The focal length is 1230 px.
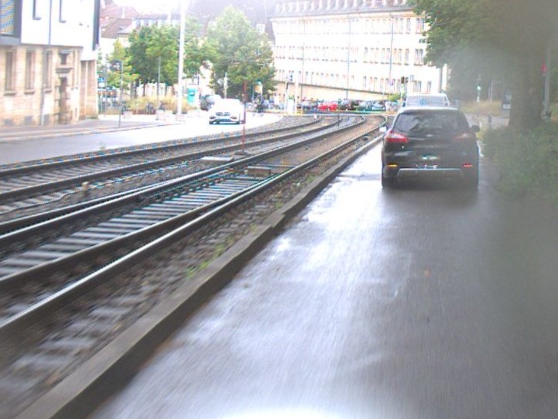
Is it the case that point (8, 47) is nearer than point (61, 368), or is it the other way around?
point (61, 368)

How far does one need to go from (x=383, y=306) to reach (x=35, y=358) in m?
2.81

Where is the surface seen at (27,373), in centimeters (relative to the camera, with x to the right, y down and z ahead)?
(-145, 90, 755)

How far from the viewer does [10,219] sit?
16247 millimetres

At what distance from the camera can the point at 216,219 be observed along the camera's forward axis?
16.4m

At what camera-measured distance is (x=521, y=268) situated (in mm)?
11680

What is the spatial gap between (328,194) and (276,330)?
13.1 metres

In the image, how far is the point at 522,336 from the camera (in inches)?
327

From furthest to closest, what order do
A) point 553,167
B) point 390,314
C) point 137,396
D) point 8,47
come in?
point 8,47
point 553,167
point 390,314
point 137,396

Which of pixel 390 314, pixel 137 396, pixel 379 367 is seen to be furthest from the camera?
pixel 390 314

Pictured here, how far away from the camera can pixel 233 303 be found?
32.0 ft

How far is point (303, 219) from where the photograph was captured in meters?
16.8

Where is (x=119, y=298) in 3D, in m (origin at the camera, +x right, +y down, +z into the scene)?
(-1.29, 0.68, 10.41)

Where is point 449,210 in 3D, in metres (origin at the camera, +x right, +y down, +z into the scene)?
(2.53, 0.02, 18.26)

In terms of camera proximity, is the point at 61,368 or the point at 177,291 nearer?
the point at 61,368

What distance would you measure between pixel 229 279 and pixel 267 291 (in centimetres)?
49

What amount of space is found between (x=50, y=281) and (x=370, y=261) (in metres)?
3.13

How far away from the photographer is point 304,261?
41.0ft

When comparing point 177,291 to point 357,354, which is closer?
point 357,354

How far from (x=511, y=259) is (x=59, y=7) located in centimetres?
4709

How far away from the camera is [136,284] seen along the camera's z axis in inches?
430

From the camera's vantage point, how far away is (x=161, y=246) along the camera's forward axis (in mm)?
12939

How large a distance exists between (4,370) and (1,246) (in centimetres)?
529
